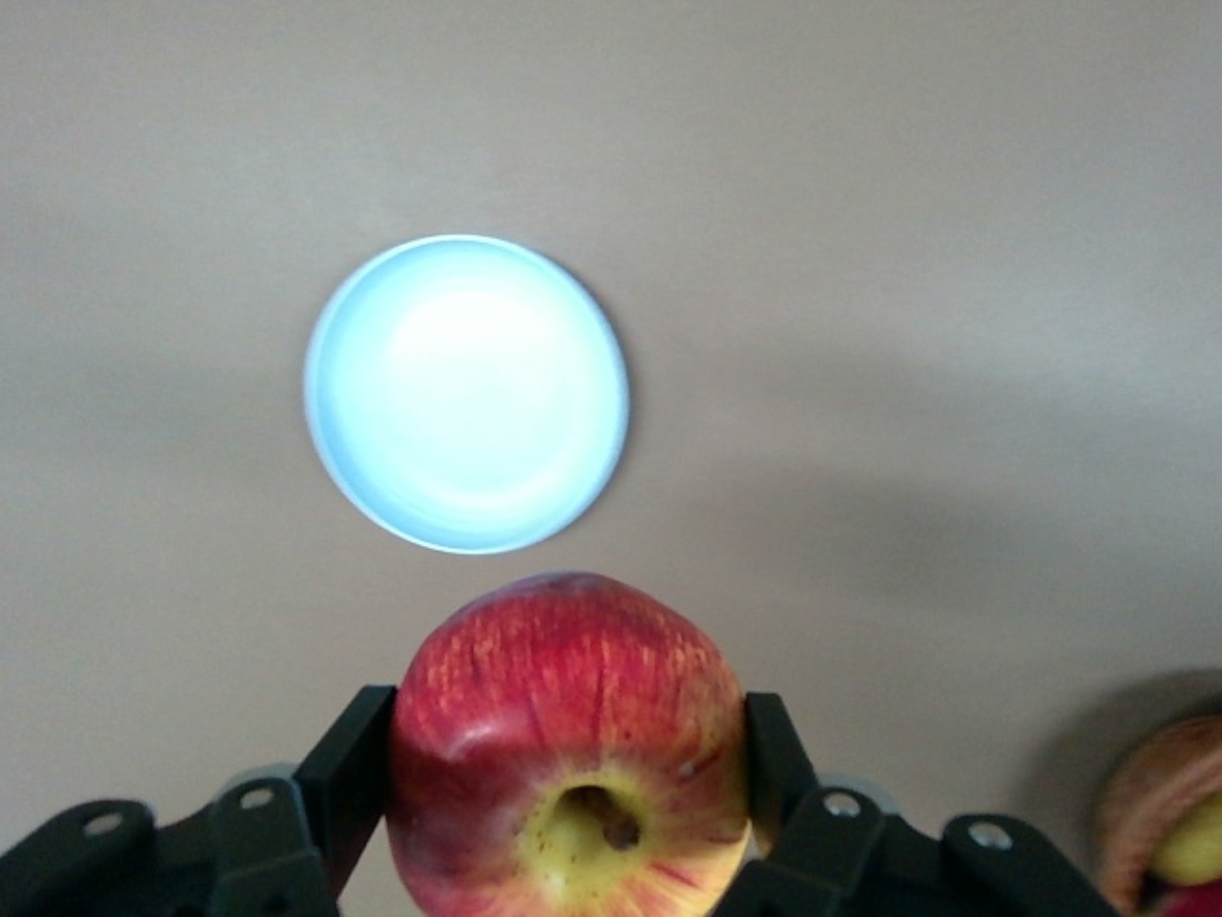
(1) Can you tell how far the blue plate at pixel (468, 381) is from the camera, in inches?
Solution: Roughly 18.6 in from the viewpoint.
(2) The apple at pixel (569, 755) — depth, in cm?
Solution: Around 12.0 cm.
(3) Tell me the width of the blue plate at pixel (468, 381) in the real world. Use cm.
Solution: Maybe 20.3 cm.
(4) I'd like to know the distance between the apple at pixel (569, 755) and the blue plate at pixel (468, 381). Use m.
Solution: About 0.376 m apart.
